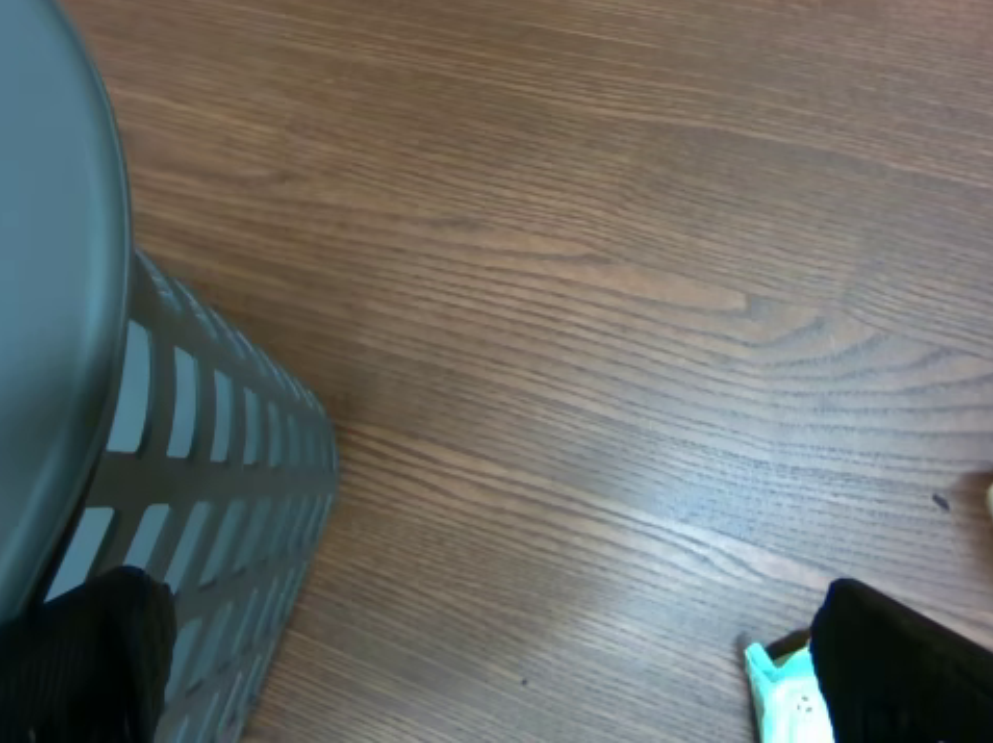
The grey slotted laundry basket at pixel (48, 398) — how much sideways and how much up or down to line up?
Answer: left: 5.3 cm / up: 3.3 cm
